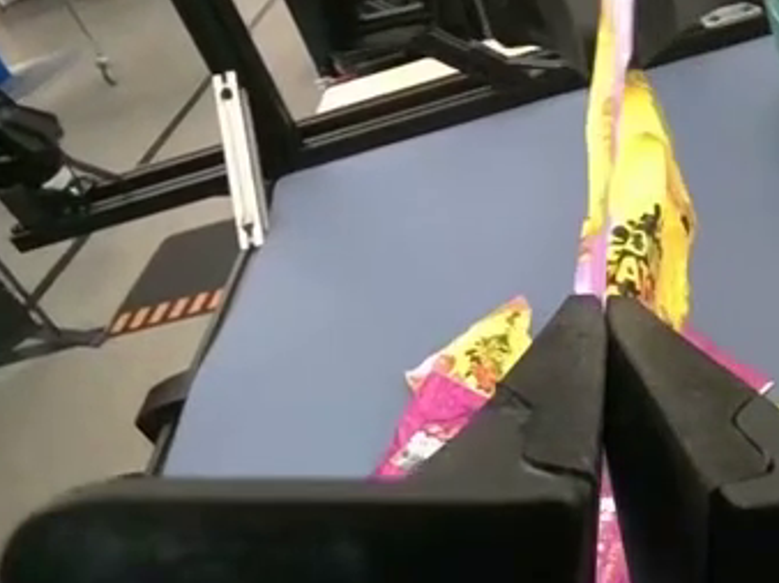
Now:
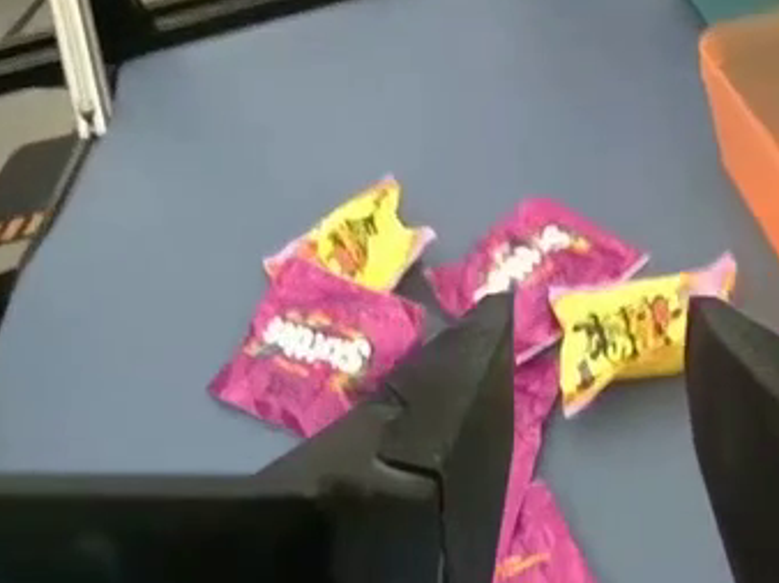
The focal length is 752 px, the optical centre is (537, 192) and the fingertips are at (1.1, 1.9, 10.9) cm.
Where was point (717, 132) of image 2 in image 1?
out of view
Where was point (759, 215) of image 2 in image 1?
out of view
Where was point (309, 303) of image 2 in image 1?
[450, 418]
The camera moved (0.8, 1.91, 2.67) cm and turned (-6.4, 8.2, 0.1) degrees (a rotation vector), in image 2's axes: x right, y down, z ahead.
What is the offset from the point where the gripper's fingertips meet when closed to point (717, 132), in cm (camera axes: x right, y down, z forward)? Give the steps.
Match in image 1: out of view, so can't triangulate
Estimated depth ≈ 36.1 cm
Right of the camera = (x − centre x) × depth / focal length = (717 − 537) × 36.1 / 752 = 8.6 cm
Down from the camera = (y − centre y) × depth / focal length = (132 − 192) × 36.1 / 752 = -2.9 cm
Offset = (right, down, depth) − fingertips = (8.6, -2.9, 36.1) − (1.1, 1.9, 10.9) = (7.5, -4.8, 25.2) cm
Between the fingers? no
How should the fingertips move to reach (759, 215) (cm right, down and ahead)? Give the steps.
Match in image 1: out of view, so can't triangulate
Estimated depth ≈ 33.3 cm
Right of the camera = (x − centre x) × depth / focal length = (759 − 537) × 33.3 / 752 = 9.8 cm
Down from the camera = (y − centre y) × depth / focal length = (215 − 192) × 33.3 / 752 = 1.0 cm
Offset = (right, down, depth) − fingertips = (9.8, 1.0, 33.3) − (1.1, 1.9, 10.9) = (8.7, -0.9, 22.4) cm
Between the fingers? no
